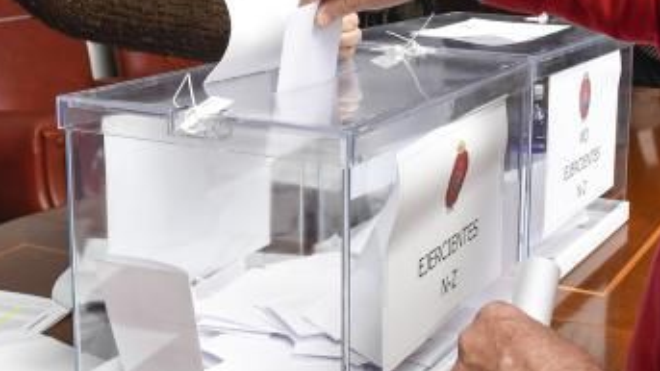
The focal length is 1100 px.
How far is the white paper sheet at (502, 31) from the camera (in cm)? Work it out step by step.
Endpoints: (416, 36), (568, 27)
Physical size ~ 19.4 cm
Size in the image = sqrt((568 - 416)**2 + (36 - 27)**2) = 152 px
Distance from the camera = focal length * physical size / size in the image = 1100 * 19.4 / 152 = 140.4 cm
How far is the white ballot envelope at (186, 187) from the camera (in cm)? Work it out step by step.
Endpoints: (105, 197), (271, 197)
Physical size ~ 13.6 cm
Size in the image = 271 - 105 = 166 px
Distance from the camera = focal length * physical size / size in the image = 1100 * 13.6 / 166 = 90.1 cm
